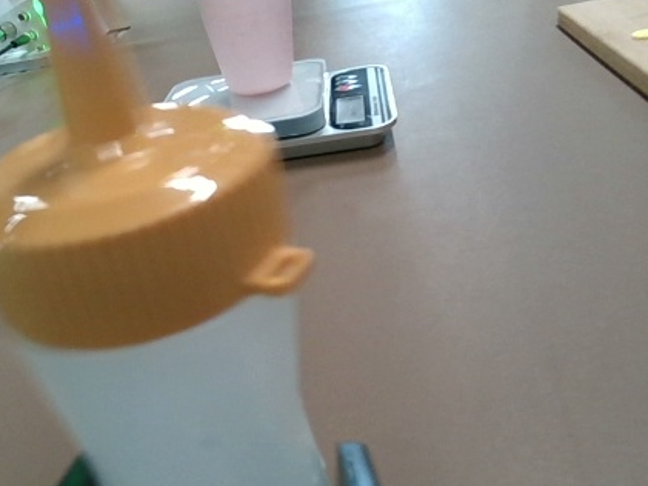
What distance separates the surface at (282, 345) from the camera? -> Approximately 11.2cm
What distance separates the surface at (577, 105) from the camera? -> Approximately 46.2cm
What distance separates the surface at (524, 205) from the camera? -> Approximately 35.9cm
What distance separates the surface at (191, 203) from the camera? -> Approximately 7.9cm
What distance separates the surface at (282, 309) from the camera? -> Approximately 11.2cm
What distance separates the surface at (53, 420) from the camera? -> Approximately 26.7cm
